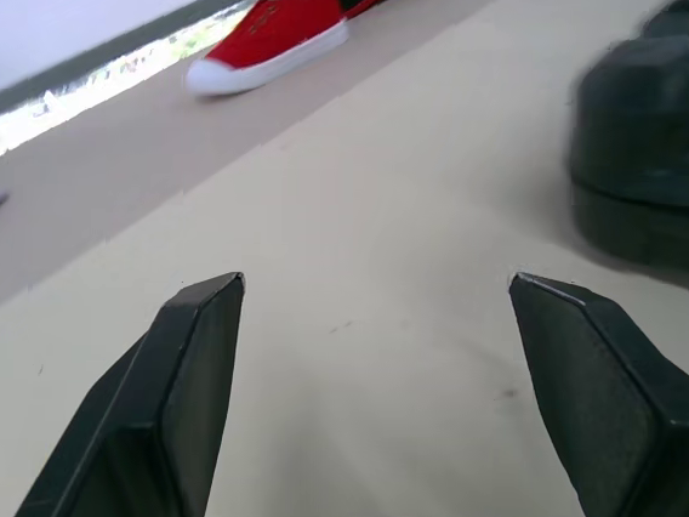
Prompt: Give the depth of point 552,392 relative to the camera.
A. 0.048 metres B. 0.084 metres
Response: B

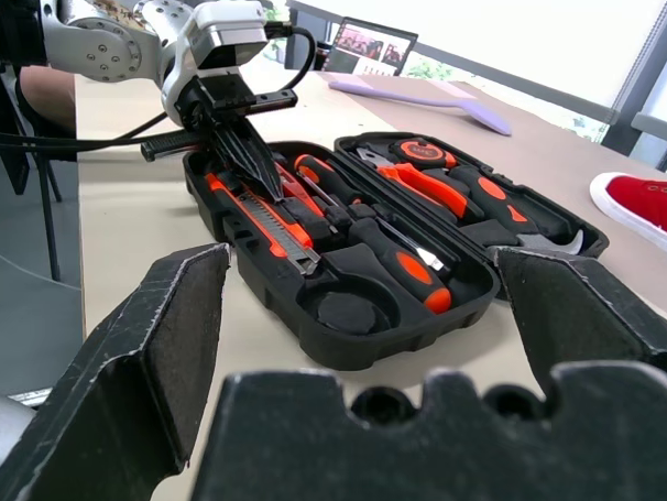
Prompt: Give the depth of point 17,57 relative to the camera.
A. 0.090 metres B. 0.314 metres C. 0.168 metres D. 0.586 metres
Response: B

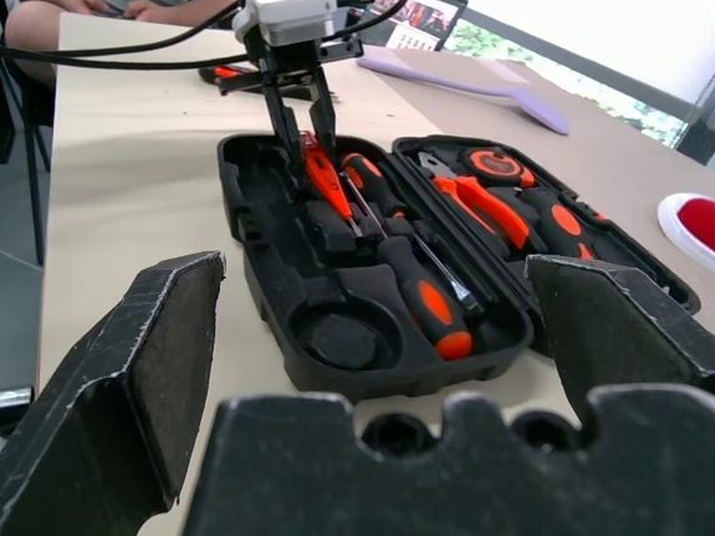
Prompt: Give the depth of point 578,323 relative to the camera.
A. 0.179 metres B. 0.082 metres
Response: B

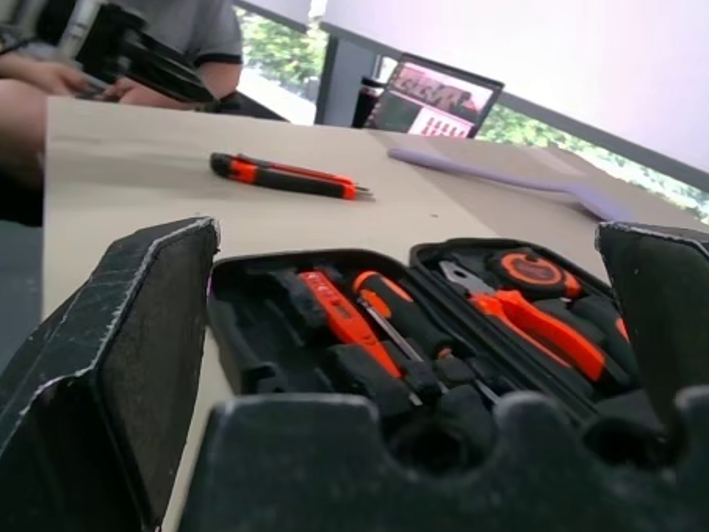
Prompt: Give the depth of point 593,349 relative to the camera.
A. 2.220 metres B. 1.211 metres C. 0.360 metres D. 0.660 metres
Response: C

